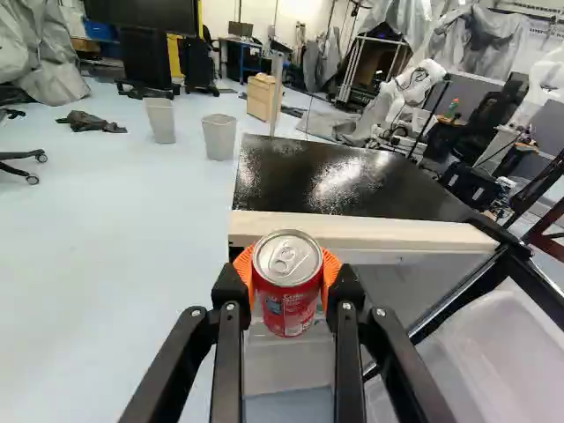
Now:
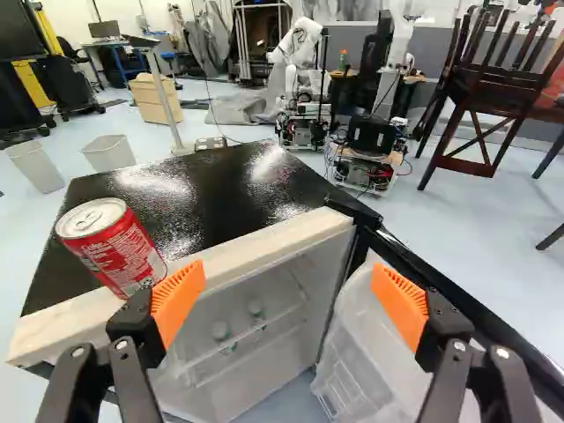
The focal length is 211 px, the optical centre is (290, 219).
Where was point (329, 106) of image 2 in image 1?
[424, 146]
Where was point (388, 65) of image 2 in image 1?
[508, 125]
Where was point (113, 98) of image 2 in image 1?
[227, 87]
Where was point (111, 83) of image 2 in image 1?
[228, 74]
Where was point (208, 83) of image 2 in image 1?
[307, 96]
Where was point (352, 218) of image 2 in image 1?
[497, 243]
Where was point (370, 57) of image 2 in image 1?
[487, 113]
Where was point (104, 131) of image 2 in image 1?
[218, 111]
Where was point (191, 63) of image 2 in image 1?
[297, 76]
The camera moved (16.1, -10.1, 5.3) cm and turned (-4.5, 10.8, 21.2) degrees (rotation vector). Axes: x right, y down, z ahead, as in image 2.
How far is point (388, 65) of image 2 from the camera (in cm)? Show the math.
Same point in image 1: (508, 125)
Lens distortion: too large to triangulate
Depth ≈ 146.1 cm
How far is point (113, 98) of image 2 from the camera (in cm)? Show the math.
Same point in image 1: (227, 87)
Lens distortion: small
Corrected for the turn = (227, 87) rotated by (4.5, -10.8, -21.2) degrees = (121, 93)
Parallax in x = 121 − 113 = 8 px, too small to triangulate
Depth ≈ 455.8 cm
